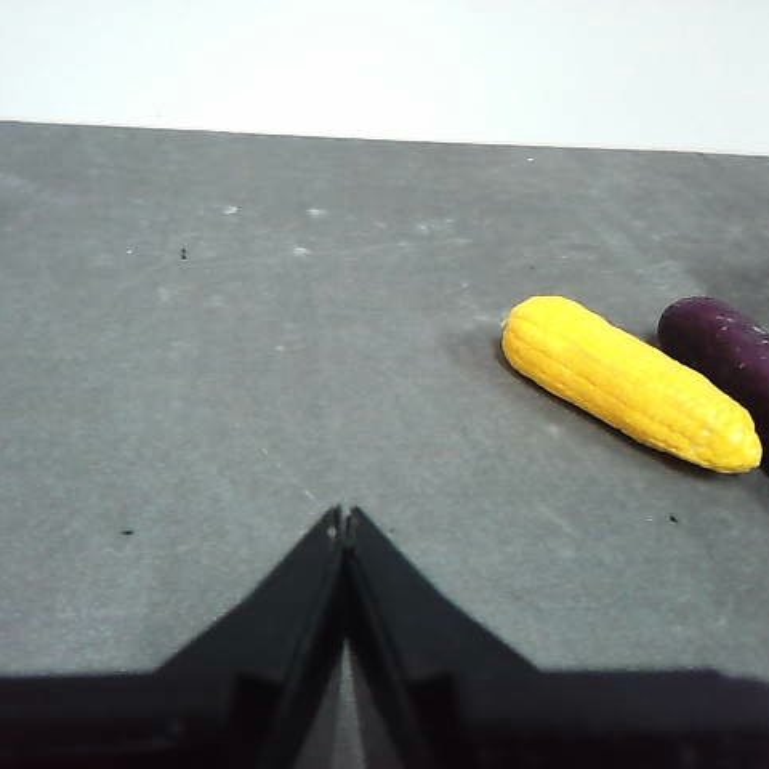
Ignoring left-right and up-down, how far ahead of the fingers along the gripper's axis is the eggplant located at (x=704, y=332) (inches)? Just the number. 9.7
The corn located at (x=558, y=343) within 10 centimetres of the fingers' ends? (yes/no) No.
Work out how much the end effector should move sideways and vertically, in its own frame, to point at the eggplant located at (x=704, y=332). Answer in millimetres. right 185; down 34
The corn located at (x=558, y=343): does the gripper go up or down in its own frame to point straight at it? down
